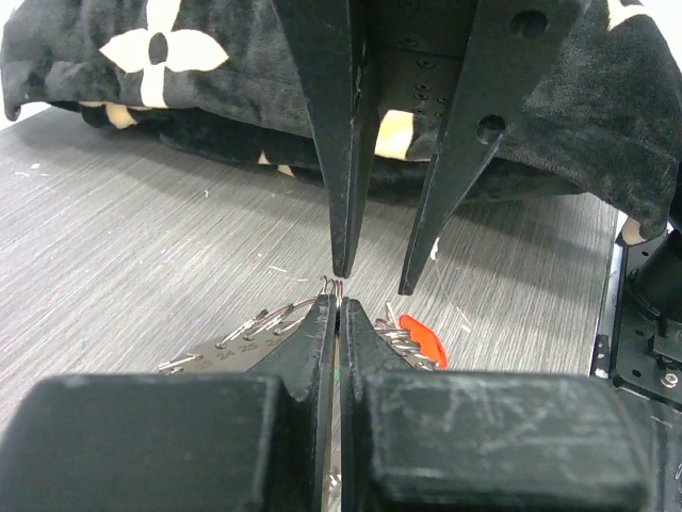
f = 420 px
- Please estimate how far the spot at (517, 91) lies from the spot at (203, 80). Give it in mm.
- Measured in 3D, the distance from the spot at (517, 91) to the spot at (203, 80) is 339 millimeters.
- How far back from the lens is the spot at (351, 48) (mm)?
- In camera coordinates, the spot at (351, 48) has a depth of 111 millimeters.
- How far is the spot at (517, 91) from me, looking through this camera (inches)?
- The spot at (517, 91) appears at a camera distance of 4.3 inches.
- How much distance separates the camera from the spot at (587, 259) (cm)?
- The spot at (587, 259) lies at roughly 39.8 centimeters from the camera.
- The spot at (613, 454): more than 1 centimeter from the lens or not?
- Yes.
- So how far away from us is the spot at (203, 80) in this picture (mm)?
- Seen from the camera, the spot at (203, 80) lies at a depth of 376 millimeters.
